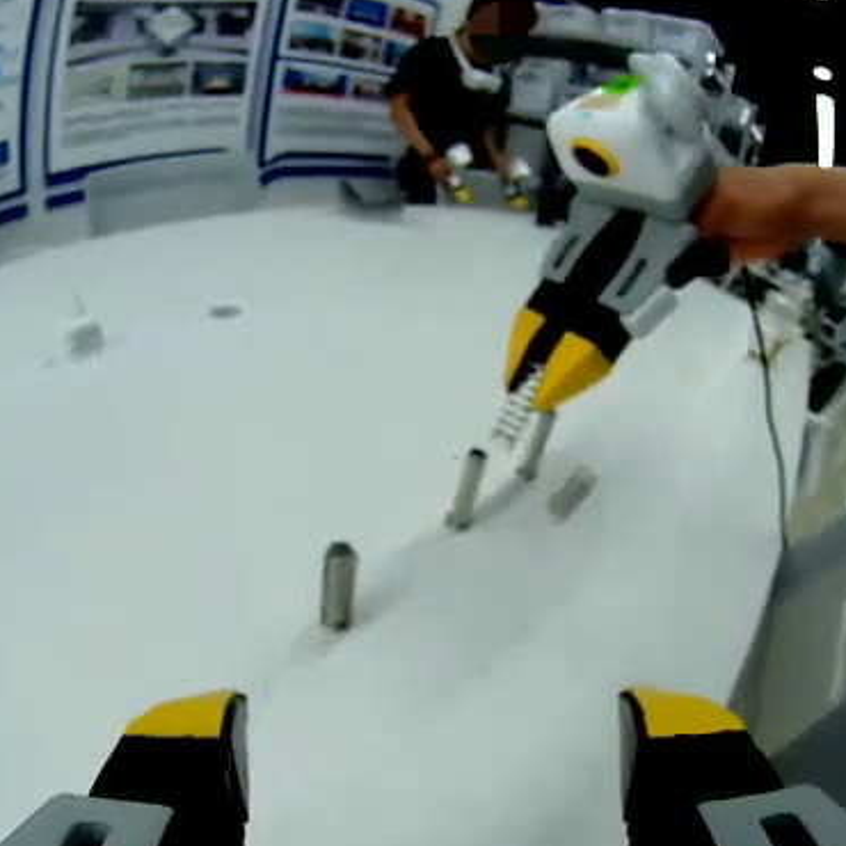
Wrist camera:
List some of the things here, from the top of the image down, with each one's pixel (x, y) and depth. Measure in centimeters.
1. grey mesh basket: [133, 195], 77.9 cm
2. metal cylinder: [529, 467], 35.8 cm
3. metal cylinder: [579, 485], 35.3 cm
4. metal cylinder: [460, 515], 30.2 cm
5. metal cylinder: [339, 565], 20.8 cm

